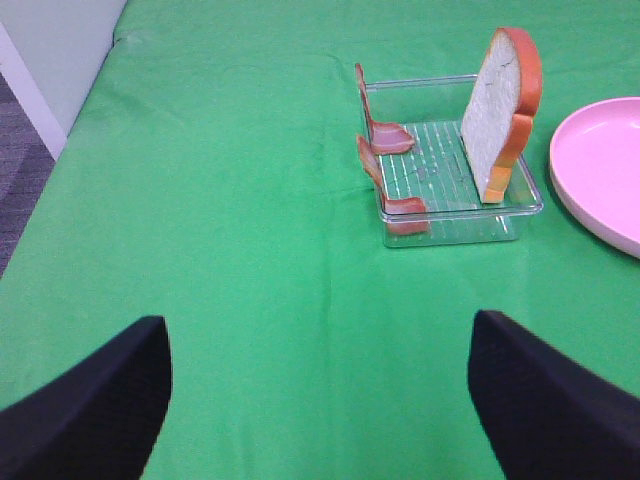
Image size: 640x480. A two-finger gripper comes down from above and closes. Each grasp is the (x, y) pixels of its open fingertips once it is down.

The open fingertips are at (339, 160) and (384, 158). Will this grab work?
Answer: Yes

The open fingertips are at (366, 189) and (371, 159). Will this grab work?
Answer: No

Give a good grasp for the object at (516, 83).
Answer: [[347, 174], [389, 173]]

